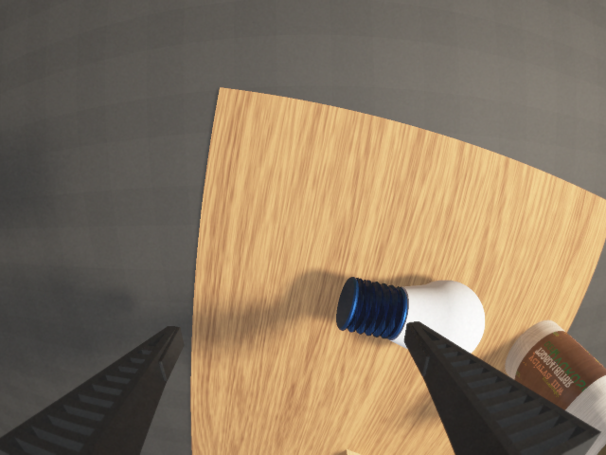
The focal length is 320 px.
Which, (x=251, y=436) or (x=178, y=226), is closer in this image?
(x=178, y=226)

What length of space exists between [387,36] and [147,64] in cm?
11.7

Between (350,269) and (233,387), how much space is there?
0.107 metres

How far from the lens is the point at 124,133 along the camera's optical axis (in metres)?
0.141

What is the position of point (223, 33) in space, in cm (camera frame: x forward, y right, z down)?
(13.0, -3.7, -9.1)

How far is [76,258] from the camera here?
160 mm

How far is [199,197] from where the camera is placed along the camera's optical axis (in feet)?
0.497

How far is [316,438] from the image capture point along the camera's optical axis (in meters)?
0.199

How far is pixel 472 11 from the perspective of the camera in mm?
126

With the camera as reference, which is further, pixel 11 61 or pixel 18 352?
pixel 18 352

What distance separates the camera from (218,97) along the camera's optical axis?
0.137m

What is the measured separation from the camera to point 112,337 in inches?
6.90

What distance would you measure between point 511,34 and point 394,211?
0.401ft

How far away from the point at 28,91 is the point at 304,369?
237mm

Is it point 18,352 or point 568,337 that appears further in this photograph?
point 18,352

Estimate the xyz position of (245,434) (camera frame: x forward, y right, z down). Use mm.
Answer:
(197, -40, 149)

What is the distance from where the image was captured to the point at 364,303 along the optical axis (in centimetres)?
13.2
